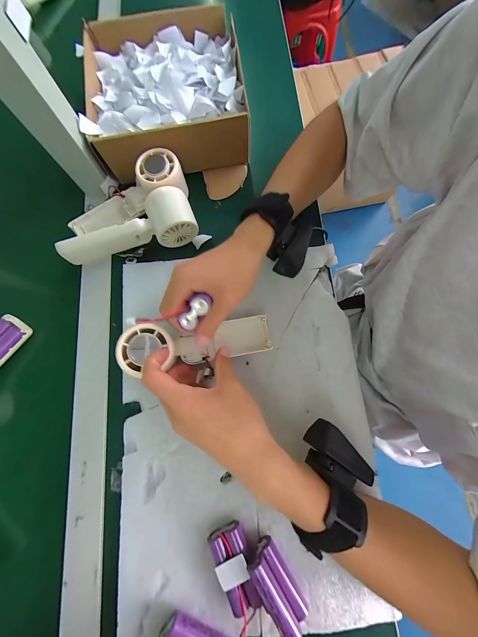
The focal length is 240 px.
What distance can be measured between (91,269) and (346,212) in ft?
3.81

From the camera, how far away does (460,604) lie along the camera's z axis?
0.18 m

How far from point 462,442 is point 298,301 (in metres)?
0.21

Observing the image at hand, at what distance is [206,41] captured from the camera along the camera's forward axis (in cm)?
34.7

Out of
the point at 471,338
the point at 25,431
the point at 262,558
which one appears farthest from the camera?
the point at 25,431

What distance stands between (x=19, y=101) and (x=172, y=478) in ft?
1.37

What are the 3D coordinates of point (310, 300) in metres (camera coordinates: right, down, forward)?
(0.093, -0.024, 0.307)

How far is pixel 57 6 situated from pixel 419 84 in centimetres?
77.7

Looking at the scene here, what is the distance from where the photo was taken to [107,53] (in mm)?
343

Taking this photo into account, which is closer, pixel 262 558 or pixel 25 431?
pixel 262 558

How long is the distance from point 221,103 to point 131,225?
8.11 inches

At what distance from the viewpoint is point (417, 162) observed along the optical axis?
0.24 meters

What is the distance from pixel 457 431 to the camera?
0.736ft

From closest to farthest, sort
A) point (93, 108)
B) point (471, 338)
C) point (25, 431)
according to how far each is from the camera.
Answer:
point (471, 338), point (93, 108), point (25, 431)

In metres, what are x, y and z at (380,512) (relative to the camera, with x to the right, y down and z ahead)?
(0.132, 0.179, 0.225)

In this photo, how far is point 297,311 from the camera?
0.30 metres

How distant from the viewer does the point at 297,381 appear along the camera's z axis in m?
0.29

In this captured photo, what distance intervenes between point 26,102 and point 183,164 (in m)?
0.17

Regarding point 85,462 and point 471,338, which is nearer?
point 471,338

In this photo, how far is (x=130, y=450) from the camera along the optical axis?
0.28 meters

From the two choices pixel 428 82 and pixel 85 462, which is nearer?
pixel 428 82

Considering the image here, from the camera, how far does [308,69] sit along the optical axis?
89.5 centimetres

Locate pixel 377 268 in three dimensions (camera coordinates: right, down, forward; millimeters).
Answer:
(207, -76, 356)
